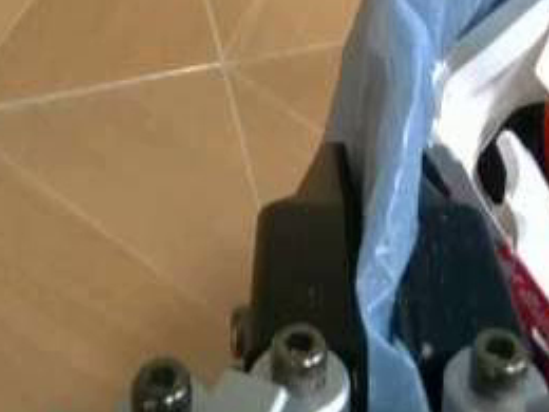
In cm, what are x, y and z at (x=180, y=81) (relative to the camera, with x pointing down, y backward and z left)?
(-7.5, -55.7, 7.5)

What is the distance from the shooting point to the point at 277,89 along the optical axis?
57.2cm

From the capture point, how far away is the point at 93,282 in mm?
486

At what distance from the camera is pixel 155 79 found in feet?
1.812

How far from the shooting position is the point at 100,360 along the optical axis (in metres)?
0.469

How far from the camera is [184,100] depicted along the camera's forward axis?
55.1 centimetres

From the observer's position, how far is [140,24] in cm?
56.8

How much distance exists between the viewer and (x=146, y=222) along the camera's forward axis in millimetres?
510

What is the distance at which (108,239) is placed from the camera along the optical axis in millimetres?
499

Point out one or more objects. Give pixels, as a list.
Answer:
- carton [547,206]
